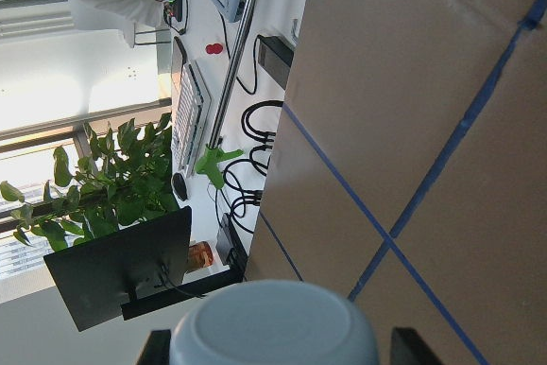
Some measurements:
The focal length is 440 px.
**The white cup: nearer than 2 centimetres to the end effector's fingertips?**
No.

